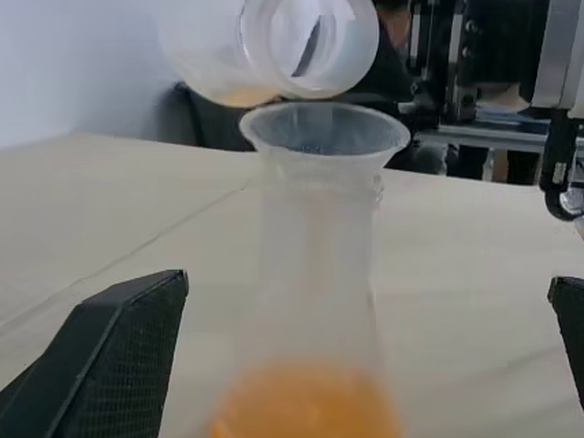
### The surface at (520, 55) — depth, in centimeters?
21.7 cm

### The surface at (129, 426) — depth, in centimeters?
7.3 cm

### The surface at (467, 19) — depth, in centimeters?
21.8 cm

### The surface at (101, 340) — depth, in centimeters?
6.8 cm

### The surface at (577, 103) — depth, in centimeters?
21.1 cm

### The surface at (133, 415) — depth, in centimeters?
7.5 cm

